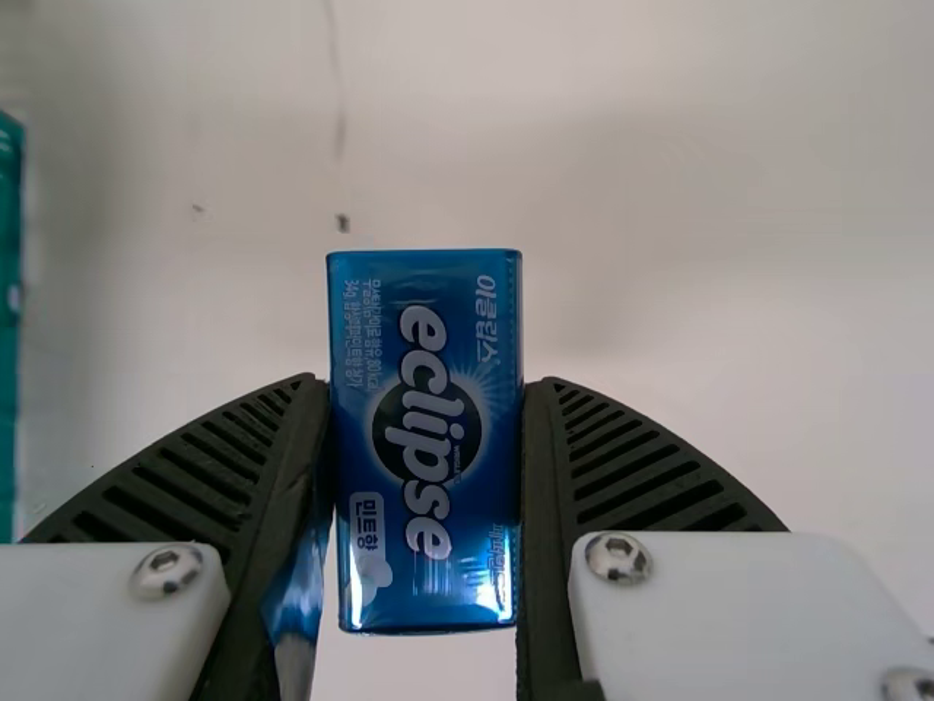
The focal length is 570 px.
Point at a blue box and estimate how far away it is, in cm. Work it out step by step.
Position in the image: (426, 322)
Edges: (423, 252), (428, 631)
Span in pixels = sqrt((428 - 423)^2 + (631 - 252)^2) = 379 px
True span: about 7.4 cm
Depth = focal length * true span / span in pixels = 570 * 7.4 / 379 = 11.1 cm
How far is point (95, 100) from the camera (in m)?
0.223
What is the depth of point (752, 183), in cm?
21.2
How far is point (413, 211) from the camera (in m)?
0.217
